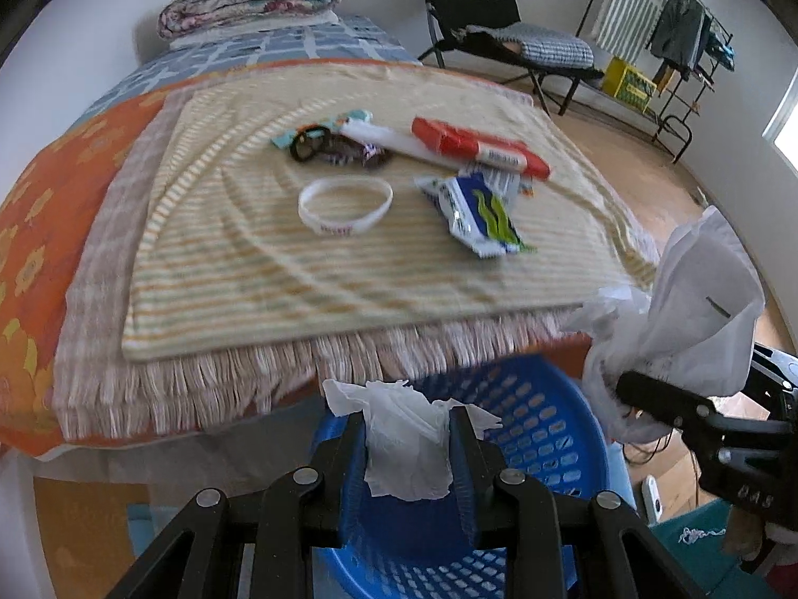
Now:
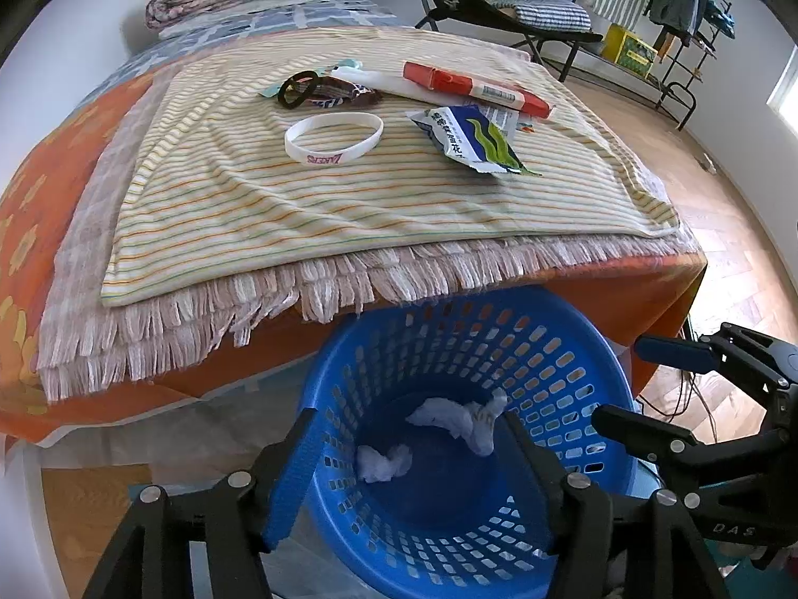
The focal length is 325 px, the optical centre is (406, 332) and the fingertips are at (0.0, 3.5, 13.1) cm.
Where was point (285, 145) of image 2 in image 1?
[298, 210]
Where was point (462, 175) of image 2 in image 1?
[464, 249]
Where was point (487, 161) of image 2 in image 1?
[488, 239]
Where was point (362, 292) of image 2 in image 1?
[372, 370]
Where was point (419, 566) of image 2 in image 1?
[409, 594]
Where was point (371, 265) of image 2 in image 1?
[380, 344]
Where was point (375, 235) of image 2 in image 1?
[383, 314]
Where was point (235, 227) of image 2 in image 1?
[252, 295]
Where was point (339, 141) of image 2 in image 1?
[350, 207]
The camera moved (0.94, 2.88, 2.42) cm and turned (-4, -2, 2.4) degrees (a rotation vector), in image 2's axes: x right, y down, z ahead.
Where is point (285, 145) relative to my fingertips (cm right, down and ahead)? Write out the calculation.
Match in image 1: (298, 210)
Lens distortion: too large to triangulate
Estimated depth ≈ 18.7 cm
Right of the camera ≈ -8.4 cm
Down from the camera ≈ -13.0 cm
From the fingertips = (right, down, depth) - fingertips = (-8.4, -13.0, 18.7) - (0.0, 3.5, 13.1) = (-8.4, -16.5, 5.6) cm
Between the fingers? no
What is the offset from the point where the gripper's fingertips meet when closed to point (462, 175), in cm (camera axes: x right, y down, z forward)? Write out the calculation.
Match in image 1: (464, 249)
Lens distortion: too large to triangulate
Estimated depth ≈ 20.5 cm
Right of the camera ≈ 3.9 cm
Down from the camera ≈ -10.9 cm
From the fingertips = (right, down, depth) - fingertips = (3.9, -10.9, 20.5) - (0.0, 3.5, 13.1) = (3.9, -14.4, 7.4) cm
Between the fingers? no
